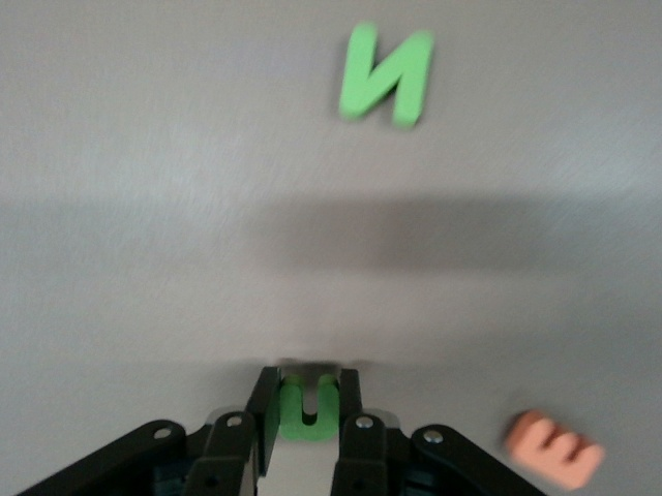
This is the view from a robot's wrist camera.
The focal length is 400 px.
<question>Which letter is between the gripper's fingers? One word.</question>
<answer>U</answer>
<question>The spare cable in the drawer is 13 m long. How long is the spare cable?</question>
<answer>13 m</answer>
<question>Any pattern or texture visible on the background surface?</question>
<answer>It has a faint brushed look with soft, blurry reflections and no printed pattern.</answer>
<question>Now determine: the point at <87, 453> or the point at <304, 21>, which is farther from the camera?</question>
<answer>The point at <87, 453>, I'd say.</answer>
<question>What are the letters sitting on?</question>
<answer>They're on a plain, slightly shiny grey surface.</answer>
